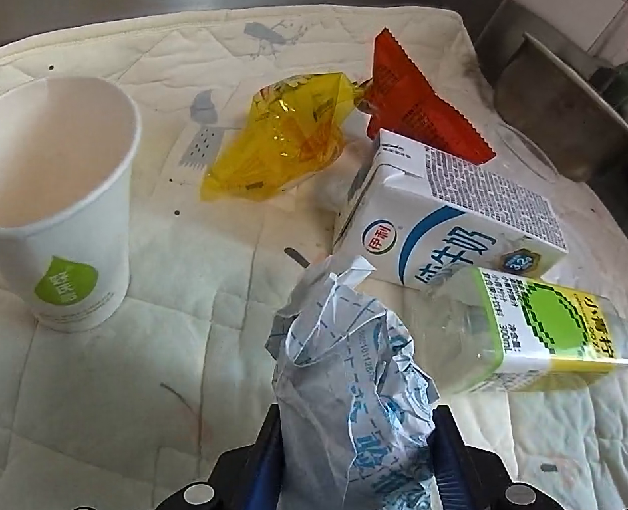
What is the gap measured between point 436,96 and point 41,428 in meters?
0.232

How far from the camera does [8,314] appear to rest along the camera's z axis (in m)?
0.147

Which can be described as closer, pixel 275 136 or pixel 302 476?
pixel 302 476

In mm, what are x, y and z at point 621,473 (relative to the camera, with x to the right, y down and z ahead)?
(197, 135, 180)

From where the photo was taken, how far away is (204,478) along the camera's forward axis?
0.136 m

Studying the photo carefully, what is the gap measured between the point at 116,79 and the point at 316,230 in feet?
0.547

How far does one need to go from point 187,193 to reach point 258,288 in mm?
69

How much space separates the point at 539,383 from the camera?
18.1cm

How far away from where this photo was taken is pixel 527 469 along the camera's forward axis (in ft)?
0.561

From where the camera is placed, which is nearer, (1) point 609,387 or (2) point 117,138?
(2) point 117,138

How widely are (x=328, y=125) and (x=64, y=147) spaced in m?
0.133

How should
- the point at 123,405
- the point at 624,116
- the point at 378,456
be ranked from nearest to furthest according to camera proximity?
the point at 378,456, the point at 123,405, the point at 624,116

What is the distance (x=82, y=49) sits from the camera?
0.192 meters

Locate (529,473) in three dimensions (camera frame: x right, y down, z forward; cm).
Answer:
(11.1, 11.2, 17.0)

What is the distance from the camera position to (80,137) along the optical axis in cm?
13.3

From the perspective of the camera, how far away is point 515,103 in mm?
385

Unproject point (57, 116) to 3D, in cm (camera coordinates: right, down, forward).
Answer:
(-9.8, -5.5, 12.8)

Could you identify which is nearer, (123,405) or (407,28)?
(123,405)

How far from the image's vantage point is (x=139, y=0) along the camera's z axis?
201 mm

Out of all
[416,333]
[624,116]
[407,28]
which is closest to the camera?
[416,333]

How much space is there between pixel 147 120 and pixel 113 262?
141 mm

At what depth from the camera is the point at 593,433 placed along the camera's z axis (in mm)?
196

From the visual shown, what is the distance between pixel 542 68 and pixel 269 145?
12.60 inches
